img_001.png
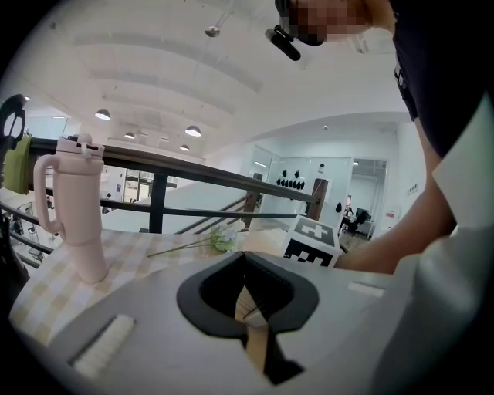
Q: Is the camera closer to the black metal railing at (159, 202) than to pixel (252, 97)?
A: yes
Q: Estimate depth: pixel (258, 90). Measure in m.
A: 2.74 metres
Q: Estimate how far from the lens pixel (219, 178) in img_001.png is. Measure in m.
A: 0.58 metres
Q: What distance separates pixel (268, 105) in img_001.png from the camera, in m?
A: 2.39 metres
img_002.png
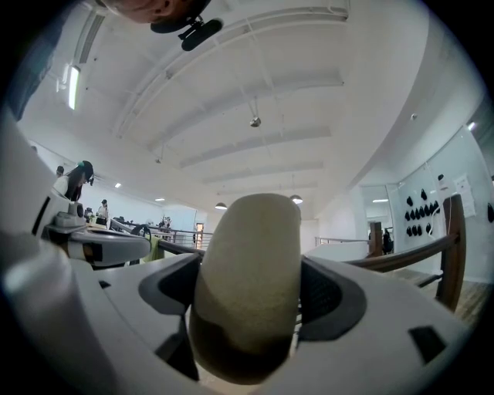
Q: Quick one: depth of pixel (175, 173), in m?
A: 4.72 metres
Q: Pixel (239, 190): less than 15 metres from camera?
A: yes
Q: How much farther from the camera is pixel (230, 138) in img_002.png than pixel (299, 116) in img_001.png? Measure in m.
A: 1.59 metres
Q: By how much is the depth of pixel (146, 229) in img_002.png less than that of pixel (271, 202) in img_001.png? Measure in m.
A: 3.84 metres
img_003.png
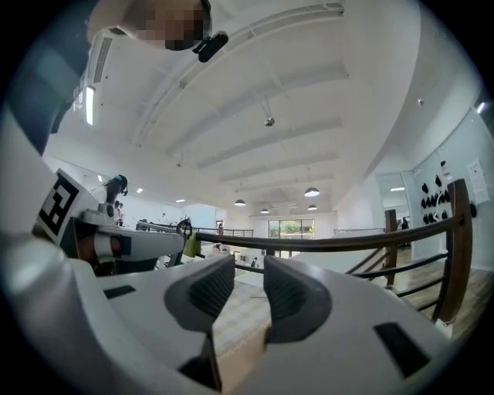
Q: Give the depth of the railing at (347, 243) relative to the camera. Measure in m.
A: 0.51 metres
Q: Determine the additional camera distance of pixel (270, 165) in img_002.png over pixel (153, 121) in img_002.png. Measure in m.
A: 2.10 metres
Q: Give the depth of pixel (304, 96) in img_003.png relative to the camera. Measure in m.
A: 1.96 metres
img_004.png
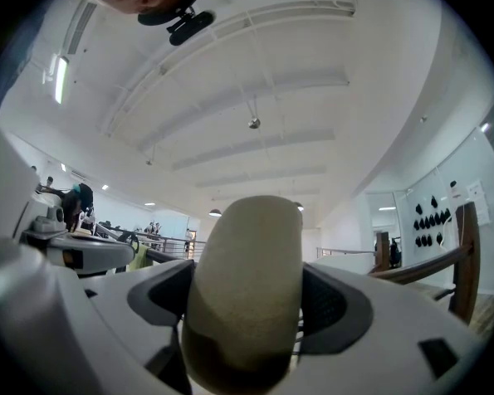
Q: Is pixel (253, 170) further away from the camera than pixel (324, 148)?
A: yes
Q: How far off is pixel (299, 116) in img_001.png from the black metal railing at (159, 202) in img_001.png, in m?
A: 2.32 metres
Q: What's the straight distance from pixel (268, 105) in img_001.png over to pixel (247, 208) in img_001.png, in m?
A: 2.55 metres
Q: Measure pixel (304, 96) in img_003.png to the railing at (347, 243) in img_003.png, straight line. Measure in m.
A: 3.02 metres
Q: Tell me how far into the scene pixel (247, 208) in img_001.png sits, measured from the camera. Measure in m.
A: 2.62 metres
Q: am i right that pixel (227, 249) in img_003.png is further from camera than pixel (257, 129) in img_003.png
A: no
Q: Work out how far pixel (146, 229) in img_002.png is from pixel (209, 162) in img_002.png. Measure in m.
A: 4.08 metres
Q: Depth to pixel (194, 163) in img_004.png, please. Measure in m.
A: 4.19 metres
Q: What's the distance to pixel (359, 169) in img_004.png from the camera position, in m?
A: 1.89 metres
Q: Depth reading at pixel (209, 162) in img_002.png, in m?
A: 4.37 metres
